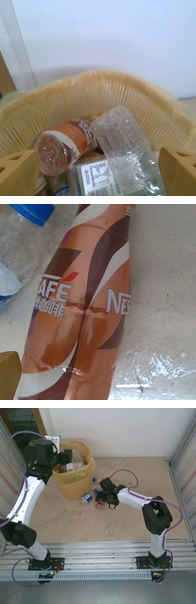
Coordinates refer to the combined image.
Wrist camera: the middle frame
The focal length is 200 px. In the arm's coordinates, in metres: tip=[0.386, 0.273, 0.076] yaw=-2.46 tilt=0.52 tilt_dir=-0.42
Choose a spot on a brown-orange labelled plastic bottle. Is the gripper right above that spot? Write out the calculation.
Brown-orange labelled plastic bottle: pixel (84, 307)
Spot straight below the gripper: (120, 349)
Gap right in the picture ≈ -0.015 m
Gap up in the picture ≈ 0.025 m
Picture right, in the arm's axes = (cos(yaw), sin(yaw)) = (cos(-2.46), sin(-2.46)) = (-0.777, -0.630)
Picture up, in the arm's axes = (-sin(yaw), cos(yaw)) = (0.630, -0.777)
Move = gap right * picture right + gap up * picture up = -0.015 * (-0.777, -0.630) + 0.025 * (0.630, -0.777) = (0.027, -0.010) m
Target = tip + move = (0.386, 0.273) + (0.027, -0.010) = (0.413, 0.263) m
Distance to move = sqrt(0.027^2 + (-0.010)^2) = 0.029 m
Lined up (within 0.02 m)? 0.029 >= 0.02, so no
